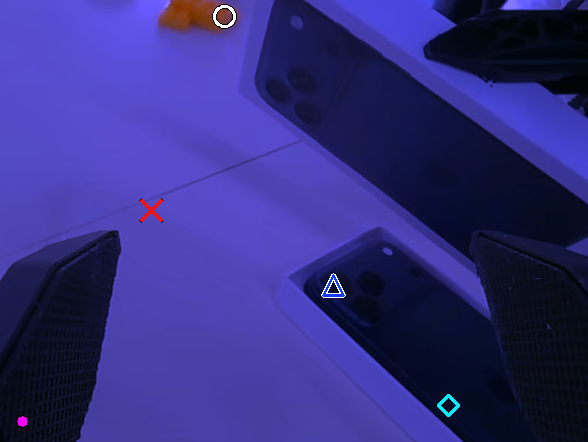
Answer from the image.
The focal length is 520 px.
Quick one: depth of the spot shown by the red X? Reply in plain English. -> From the viewpoint of this photo, the spot shown by the red X is 11.5 in away.
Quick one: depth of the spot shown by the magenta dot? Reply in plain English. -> Along the camera's viewing axis, the spot shown by the magenta dot is 2.4 in out.
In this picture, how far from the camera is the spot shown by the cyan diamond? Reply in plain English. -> From the viewpoint of this photo, the spot shown by the cyan diamond is 9.5 in away.
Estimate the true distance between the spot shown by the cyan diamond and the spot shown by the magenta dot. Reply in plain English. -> A string stretched from the spot shown by the cyan diamond to the spot shown by the magenta dot would measure 8.5 in.
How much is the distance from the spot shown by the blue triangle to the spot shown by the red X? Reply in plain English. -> The spot shown by the blue triangle and the spot shown by the red X sit about 4.3 in from each other.
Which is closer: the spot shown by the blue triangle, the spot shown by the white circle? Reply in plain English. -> Of the two, the spot shown by the blue triangle and the spot shown by the white circle, the one nearest the camera is the spot shown by the blue triangle.
